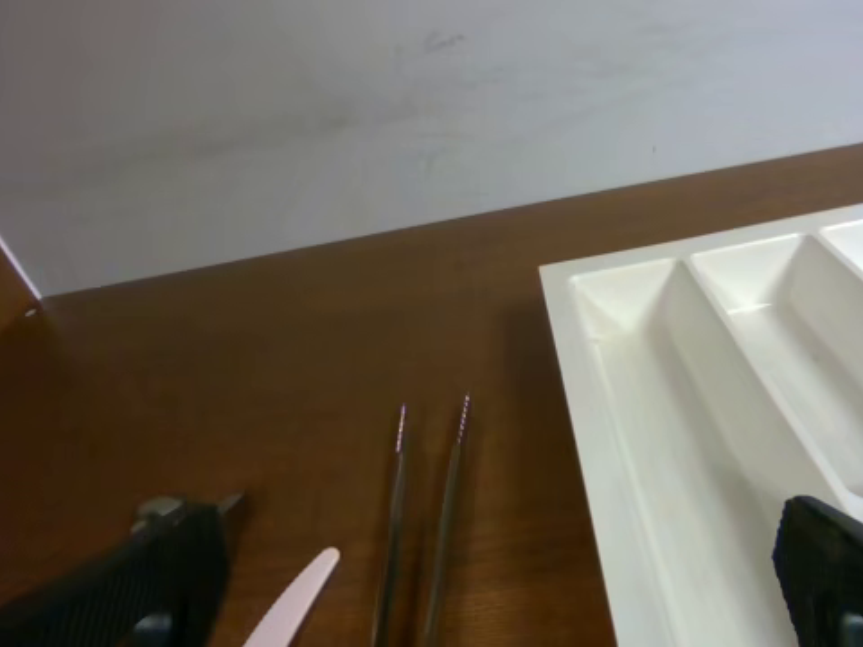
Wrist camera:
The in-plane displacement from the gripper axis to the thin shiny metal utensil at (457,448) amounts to 0.027 metres left and 0.141 metres down.
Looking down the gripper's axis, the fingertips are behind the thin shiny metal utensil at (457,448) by 0.201 metres.
